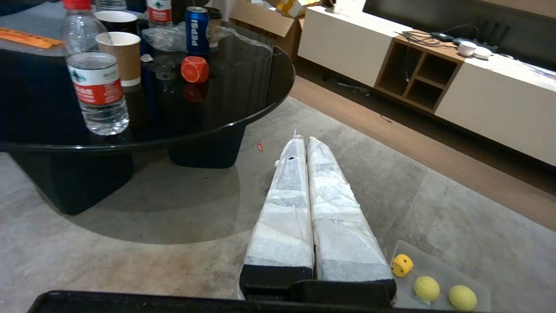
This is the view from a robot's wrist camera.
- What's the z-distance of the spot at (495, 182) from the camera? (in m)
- 1.4 meters
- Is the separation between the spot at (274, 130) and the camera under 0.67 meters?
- Nope
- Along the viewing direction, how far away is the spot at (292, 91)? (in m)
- 1.8 meters
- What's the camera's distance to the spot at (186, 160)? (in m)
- 1.1 meters
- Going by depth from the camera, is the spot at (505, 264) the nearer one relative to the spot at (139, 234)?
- Nope
